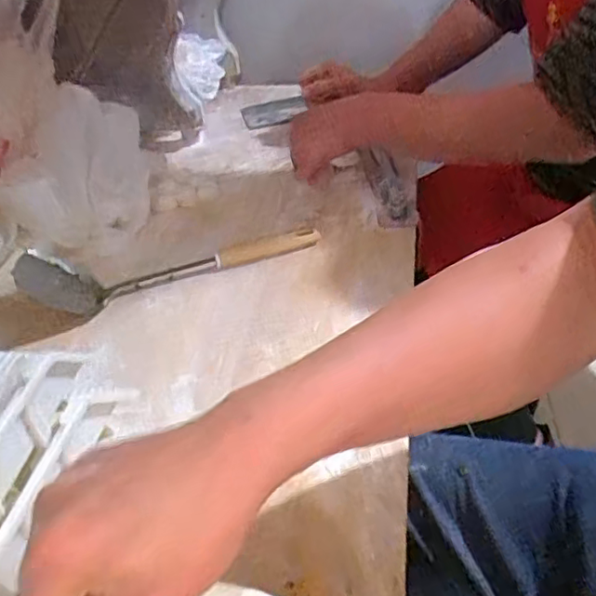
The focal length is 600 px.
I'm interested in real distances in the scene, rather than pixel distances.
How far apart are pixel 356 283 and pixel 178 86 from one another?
457mm

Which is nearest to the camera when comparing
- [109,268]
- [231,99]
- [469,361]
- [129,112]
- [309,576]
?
[469,361]

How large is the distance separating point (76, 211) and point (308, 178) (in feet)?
0.955

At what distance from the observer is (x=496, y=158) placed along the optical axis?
2.591ft

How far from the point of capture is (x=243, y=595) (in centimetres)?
31.3

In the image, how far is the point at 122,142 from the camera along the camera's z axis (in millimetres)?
916

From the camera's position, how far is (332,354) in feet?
1.037

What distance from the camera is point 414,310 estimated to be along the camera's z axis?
0.337 metres

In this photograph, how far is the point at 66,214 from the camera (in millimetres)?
724

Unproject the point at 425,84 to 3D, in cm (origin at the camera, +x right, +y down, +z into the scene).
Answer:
(19.7, -33.0, 92.7)

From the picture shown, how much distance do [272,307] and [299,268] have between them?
0.068m

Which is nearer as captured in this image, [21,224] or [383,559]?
[383,559]

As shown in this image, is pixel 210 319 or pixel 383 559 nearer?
pixel 383 559

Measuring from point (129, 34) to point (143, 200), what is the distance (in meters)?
0.231

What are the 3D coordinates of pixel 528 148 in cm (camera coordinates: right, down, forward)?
(30.6, -19.9, 79.7)

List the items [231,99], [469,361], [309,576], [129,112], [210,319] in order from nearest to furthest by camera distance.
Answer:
[469,361]
[309,576]
[210,319]
[129,112]
[231,99]

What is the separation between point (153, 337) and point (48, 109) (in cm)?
40.5

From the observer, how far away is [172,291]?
0.647 meters

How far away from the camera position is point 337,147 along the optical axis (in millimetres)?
756

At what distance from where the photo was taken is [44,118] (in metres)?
0.818

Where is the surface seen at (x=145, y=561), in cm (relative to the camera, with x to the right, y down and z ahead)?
(-6.2, 10.8, 24.5)

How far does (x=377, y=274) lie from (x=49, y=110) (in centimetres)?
49.9

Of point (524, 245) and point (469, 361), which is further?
point (524, 245)
